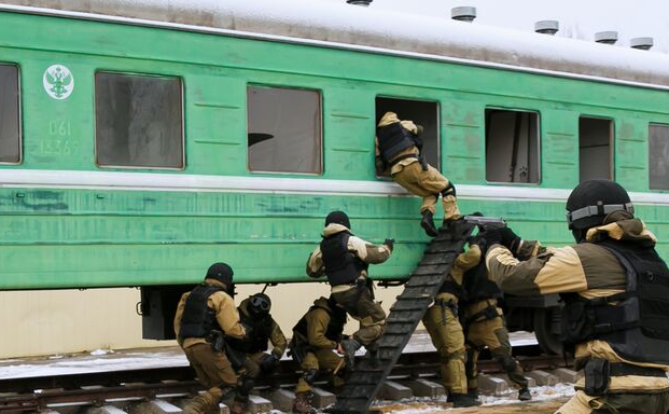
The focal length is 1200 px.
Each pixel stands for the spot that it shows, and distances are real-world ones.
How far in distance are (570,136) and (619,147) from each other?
71 cm

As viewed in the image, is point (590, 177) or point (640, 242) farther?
point (590, 177)

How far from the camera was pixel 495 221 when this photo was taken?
583 cm

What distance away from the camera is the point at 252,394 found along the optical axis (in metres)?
10.8

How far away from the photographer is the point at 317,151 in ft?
34.6

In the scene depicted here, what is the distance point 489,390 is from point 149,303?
11.5 ft

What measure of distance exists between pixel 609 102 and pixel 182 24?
5.11m

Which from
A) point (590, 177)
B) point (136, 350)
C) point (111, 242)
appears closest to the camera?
point (111, 242)

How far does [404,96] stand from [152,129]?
2716mm

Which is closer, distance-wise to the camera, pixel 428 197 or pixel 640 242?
pixel 640 242

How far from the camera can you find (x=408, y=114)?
38.1 ft

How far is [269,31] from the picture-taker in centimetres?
1029

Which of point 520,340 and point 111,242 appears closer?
point 111,242

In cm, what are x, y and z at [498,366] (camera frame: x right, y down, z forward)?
(174, 171, 1310)

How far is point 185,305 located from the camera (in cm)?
942

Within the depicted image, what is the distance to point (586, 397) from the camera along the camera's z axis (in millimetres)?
4844

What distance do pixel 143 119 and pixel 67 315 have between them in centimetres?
993

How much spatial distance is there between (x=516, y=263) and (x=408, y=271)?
6098 mm

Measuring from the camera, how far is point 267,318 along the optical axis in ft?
33.7

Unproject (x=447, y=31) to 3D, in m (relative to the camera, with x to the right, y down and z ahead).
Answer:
(1.04, -1.63, 11.68)

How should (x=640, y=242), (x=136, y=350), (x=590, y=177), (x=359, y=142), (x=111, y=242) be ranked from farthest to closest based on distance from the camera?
(x=136, y=350) → (x=590, y=177) → (x=359, y=142) → (x=111, y=242) → (x=640, y=242)

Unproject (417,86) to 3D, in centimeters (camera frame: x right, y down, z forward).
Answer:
(74, -109, 1130)

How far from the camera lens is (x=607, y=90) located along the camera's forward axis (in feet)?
42.3
